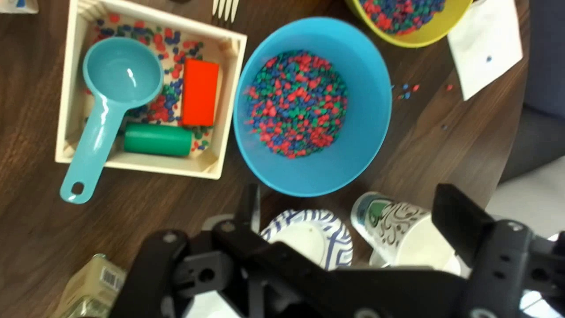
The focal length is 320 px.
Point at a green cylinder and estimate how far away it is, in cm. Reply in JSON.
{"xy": [158, 139], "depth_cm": 31.3}
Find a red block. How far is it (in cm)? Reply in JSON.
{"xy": [199, 92], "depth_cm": 31.0}
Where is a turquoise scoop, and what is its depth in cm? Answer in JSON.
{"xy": [106, 117], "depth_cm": 26.6}
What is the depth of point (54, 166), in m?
0.31
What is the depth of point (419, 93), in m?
0.45
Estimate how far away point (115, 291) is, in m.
0.31
